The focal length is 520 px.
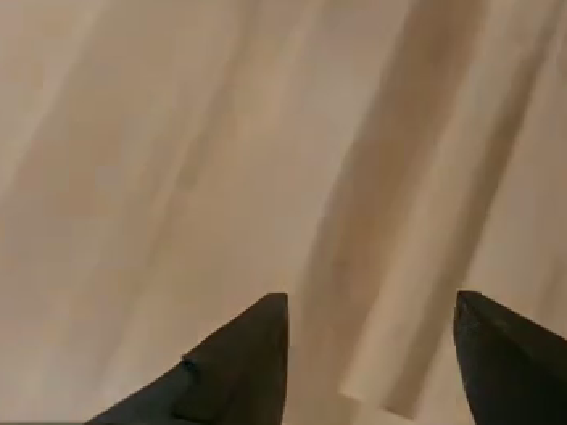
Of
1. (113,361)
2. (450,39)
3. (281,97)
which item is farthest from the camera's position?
(450,39)

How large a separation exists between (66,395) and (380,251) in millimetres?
160

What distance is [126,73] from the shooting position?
24.8 centimetres

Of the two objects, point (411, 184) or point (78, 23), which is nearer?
point (78, 23)

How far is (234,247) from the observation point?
252mm

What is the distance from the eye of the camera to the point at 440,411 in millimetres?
267

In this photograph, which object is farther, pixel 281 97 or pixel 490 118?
pixel 490 118

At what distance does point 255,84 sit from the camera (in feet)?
0.849

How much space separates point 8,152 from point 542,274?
27.6cm

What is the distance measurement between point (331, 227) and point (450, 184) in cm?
7.1

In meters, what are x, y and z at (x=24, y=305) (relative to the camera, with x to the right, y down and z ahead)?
(-0.111, 0.040, 0.233)

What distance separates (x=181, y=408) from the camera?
0.062 metres

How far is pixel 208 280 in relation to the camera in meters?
0.248

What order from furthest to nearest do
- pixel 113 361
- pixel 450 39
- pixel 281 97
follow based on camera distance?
1. pixel 450 39
2. pixel 281 97
3. pixel 113 361

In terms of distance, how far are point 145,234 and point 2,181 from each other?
0.063m

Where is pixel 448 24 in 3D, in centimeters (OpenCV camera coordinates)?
(9.1, -10.3, 28.2)

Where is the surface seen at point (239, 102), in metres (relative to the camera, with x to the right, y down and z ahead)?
(-0.021, -0.053, 0.257)

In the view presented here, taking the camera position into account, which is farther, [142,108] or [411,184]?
[411,184]

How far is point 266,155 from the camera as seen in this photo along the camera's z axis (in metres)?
0.258

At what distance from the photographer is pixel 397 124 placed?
27.2 centimetres

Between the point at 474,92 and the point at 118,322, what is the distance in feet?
0.715

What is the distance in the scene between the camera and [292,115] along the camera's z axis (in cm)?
26.2

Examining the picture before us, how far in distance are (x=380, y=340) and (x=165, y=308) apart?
10.8 cm
